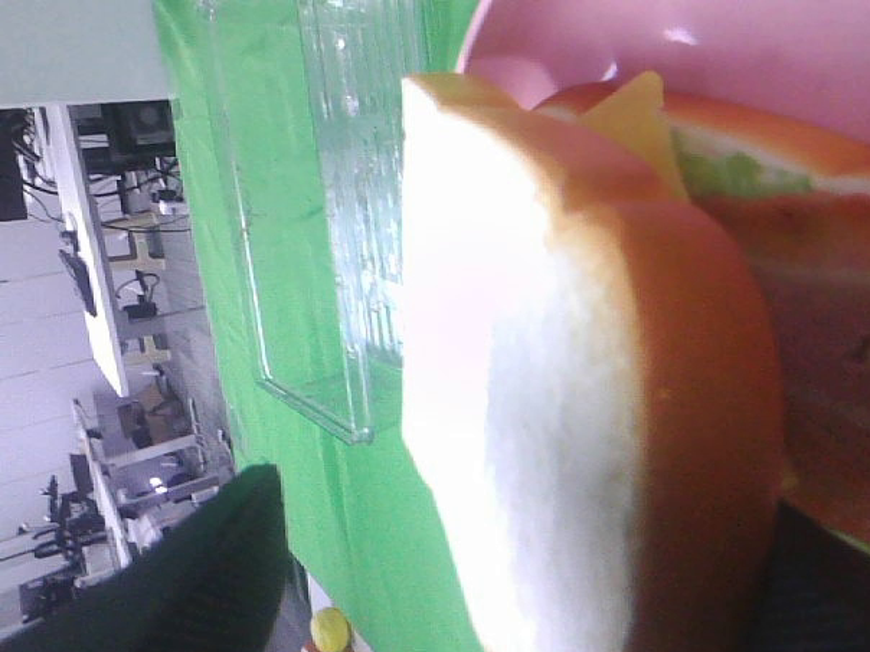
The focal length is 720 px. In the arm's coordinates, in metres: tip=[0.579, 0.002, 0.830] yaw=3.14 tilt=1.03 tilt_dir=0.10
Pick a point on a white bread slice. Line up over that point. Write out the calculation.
White bread slice: at (612, 574)
Going straight down, the gripper lands at: (799, 367)
Offset right in the image ≈ 0.032 m (as if seen from straight overhead; perspective puts the point's pixel left of the landing spot)
Offset up in the image ≈ 0.012 m (as if seen from straight overhead; perspective puts the point's pixel below the landing spot)
Image right, in the arm's axes = (cos(yaw), sin(yaw)) = (cos(3.14), sin(3.14)) = (-1.000, 0.002)
Image up, in the arm's axes = (-sin(yaw), cos(yaw)) = (-0.002, -1.000)
Move = offset right · image right + offset up · image up = 0.032 · (-1.000, 0.002) + 0.012 · (-0.002, -1.000) = (-0.032, -0.012) m
Target = tip + move = (0.579, 0.002) + (-0.032, -0.012) = (0.547, -0.010) m
Length of the move = √((-0.032)² + (-0.012)²) = 0.034 m
Already lined up (within 0.02 m)? 0.034 ≥ 0.02, so no
